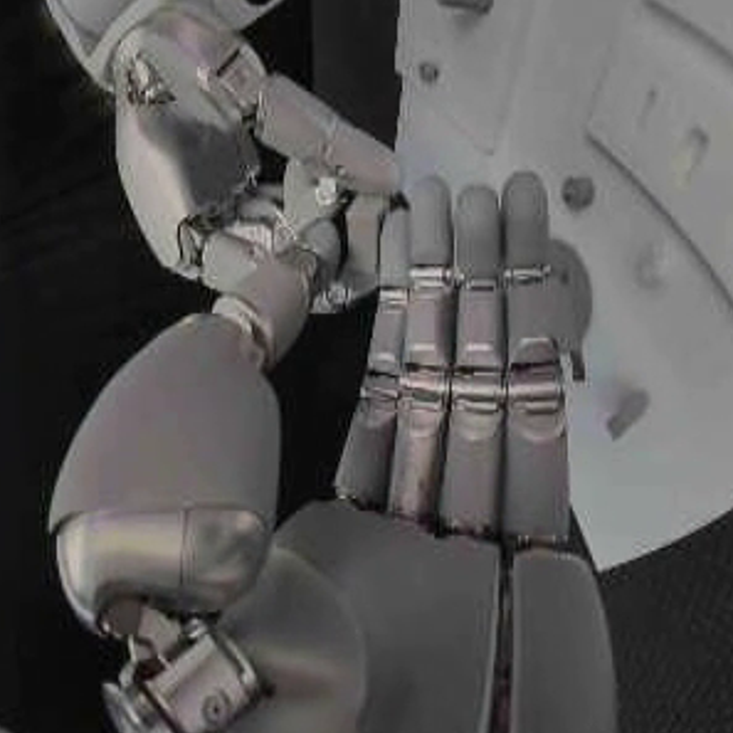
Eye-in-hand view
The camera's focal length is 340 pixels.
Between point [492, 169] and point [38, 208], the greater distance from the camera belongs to point [38, 208].
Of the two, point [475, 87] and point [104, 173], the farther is point [104, 173].
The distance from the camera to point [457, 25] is 18.6 cm.
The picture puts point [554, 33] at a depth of 13.6 cm.
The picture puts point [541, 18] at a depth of 13.9 cm.
